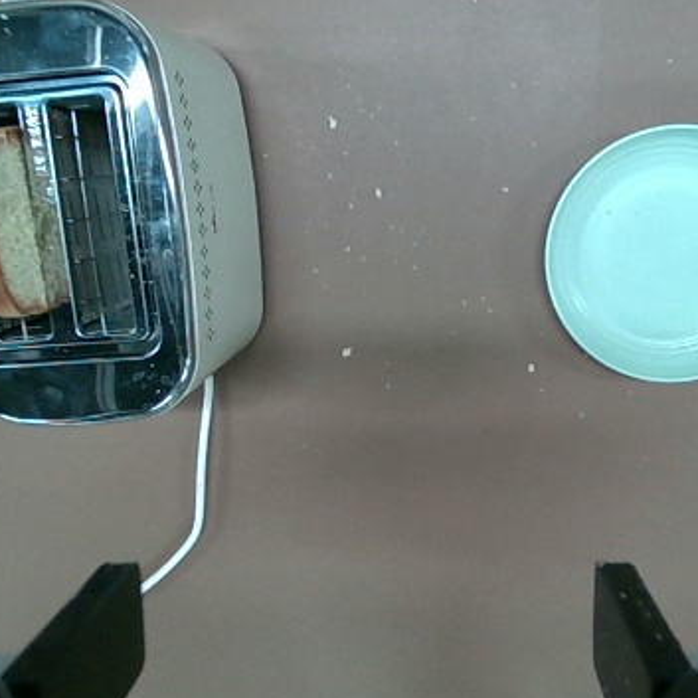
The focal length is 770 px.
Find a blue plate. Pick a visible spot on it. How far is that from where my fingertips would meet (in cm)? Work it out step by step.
Where the fingertips would meet: at (371, 579), depth: about 16.4 cm
Blue plate: at (679, 236), depth: about 59.7 cm
Forward = object depth - fingertip depth = 59.7 - 16.4 = 43.3 cm
Right of the fingertips: about 21.3 cm
Down from the fingertips: about -10.4 cm
Distance = sqrt(forward^2 + right^2 + down^2) = sqrt(43.3^2 + 21.3^2 + (-10.4)^2) = 49.4 cm
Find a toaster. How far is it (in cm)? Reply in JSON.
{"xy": [125, 107], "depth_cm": 42.9}
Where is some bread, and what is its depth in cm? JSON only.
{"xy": [6, 232], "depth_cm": 41.4}
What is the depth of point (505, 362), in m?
0.627
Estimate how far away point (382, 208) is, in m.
0.611
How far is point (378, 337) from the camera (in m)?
0.629
